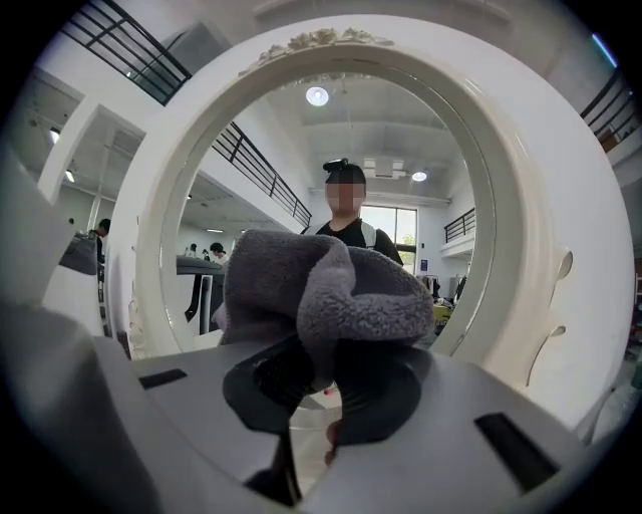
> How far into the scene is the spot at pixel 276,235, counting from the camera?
10.3cm
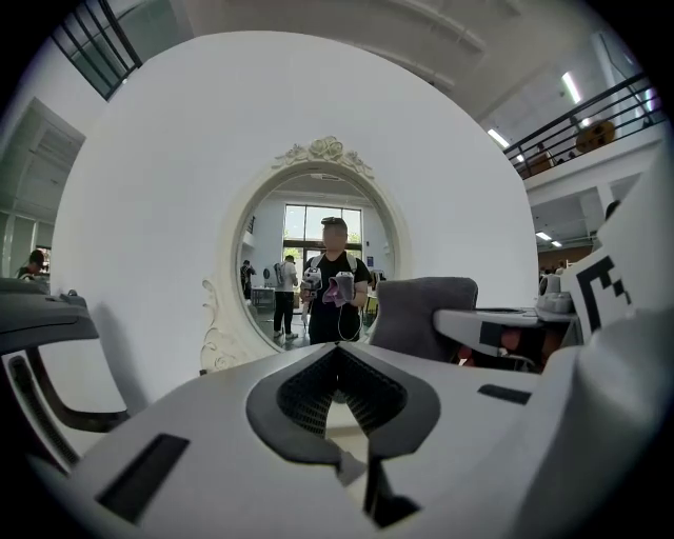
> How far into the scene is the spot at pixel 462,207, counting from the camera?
48.8cm
